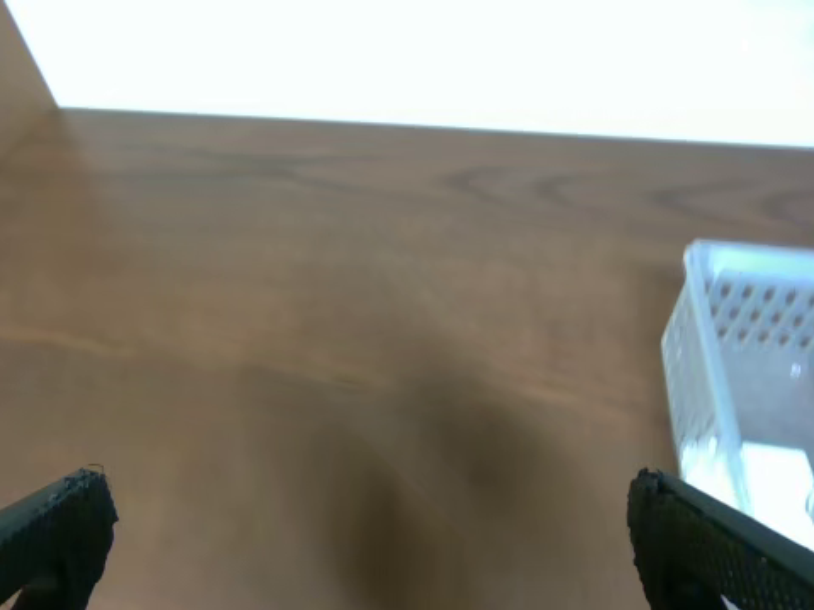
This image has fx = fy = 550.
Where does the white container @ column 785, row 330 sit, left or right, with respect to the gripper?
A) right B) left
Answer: A)
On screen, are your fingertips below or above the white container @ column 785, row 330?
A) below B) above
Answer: A)
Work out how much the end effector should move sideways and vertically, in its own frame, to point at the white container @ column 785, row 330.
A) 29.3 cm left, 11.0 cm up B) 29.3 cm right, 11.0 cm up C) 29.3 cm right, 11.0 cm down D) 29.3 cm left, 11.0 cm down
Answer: C)
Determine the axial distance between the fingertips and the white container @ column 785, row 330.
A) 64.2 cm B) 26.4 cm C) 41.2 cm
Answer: B)
